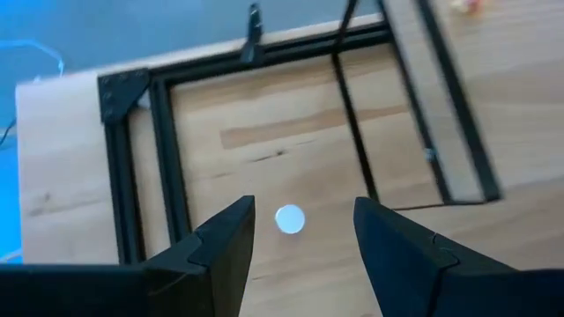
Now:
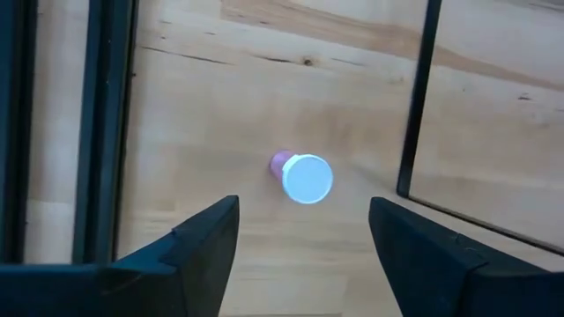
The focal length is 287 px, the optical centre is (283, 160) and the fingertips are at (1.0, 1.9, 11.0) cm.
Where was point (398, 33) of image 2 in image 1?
[329, 113]
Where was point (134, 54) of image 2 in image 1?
[185, 188]
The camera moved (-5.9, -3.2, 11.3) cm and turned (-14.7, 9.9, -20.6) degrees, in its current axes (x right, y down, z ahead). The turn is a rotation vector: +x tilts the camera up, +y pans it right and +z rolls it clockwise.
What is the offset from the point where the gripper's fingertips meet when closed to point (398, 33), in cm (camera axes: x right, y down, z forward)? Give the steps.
In image 1: (329, 113)
Lens distortion: small
Without the rotation = (329, 113) rotated by (14.7, -9.9, 20.6) degrees = (309, 47)
Disparity in x = 309 - 398 = -89 px
Pixels from centre = 309 - 283 = 26 px
Depth = (focal length · move right - pixels from centre · move ahead) / disparity = (287 · (-5.9) - 26 · 11.3) / (-89) = (-1693.3 - 293.8) / (-89) = -1987.1 / (-89) = 22.3 cm
Right of the camera ≈ 9.0 cm
Down from the camera ≈ -10.0 cm
Offset = (right, down, depth) - fingertips = (9.0, -10.0, 22.3) - (1.0, 1.9, 11.0) = (8.0, -11.9, 11.3) cm
Between the fingers? no
